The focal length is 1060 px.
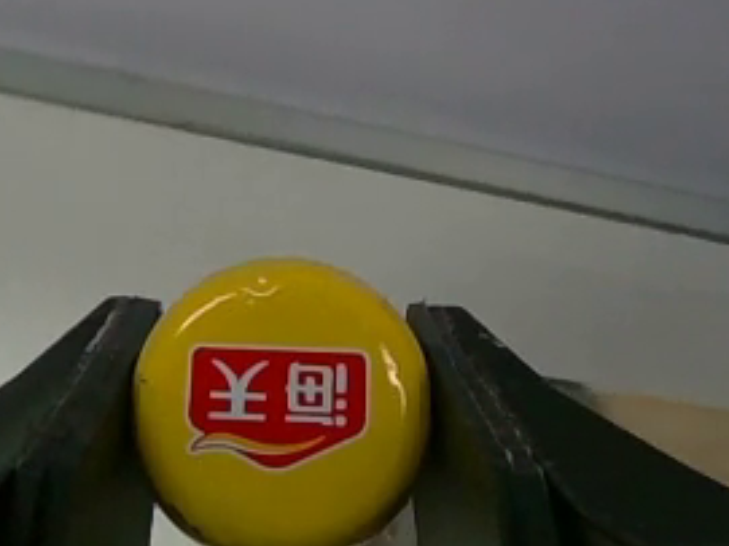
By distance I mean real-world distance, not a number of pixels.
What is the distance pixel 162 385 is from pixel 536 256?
44.8 centimetres

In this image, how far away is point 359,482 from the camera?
0.366 ft

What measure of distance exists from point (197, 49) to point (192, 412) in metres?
0.453

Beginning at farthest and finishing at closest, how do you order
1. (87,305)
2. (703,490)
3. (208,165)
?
(208,165)
(87,305)
(703,490)

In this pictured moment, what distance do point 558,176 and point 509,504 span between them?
0.509m

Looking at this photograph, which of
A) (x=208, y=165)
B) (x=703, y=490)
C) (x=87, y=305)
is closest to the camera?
(x=703, y=490)

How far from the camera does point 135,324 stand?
0.422 feet

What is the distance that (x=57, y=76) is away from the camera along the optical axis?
0.557 metres

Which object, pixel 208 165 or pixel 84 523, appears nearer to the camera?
pixel 84 523

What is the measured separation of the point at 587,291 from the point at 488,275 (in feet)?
0.166

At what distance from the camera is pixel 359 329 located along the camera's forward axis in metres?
0.116

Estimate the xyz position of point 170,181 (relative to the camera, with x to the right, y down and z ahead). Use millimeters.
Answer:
(-99, -47, 536)

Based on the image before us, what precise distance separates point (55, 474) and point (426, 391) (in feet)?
0.145

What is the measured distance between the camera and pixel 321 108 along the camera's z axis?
57.1 cm

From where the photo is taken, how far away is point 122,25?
0.534 meters

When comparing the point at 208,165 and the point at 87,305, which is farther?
the point at 208,165

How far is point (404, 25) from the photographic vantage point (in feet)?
1.641

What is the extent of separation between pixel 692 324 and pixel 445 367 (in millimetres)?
456

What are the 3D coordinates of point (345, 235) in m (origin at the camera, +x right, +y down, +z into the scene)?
(-0.010, -0.020, 0.537)

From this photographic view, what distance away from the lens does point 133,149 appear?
54.0 centimetres

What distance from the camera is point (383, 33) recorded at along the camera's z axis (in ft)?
1.663

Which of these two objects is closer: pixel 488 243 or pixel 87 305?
pixel 87 305

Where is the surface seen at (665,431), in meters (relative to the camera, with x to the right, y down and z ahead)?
(0.124, 0.065, 0.456)
